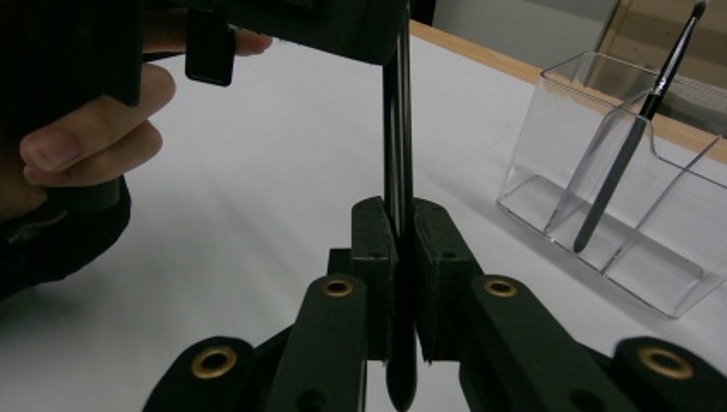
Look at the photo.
What's the distance from my viewpoint to the spot at [508, 35]?
=> Close to 56.6 inches.
Give me the range from the camera to the spot at [91, 272].
=> About 9.0 inches.
Please estimate how far the spot at [91, 272] lies from the spot at [88, 76].
=> 5.8 inches
From the camera, how far is the spot at [232, 172]?
=> Its depth is about 11.9 inches.
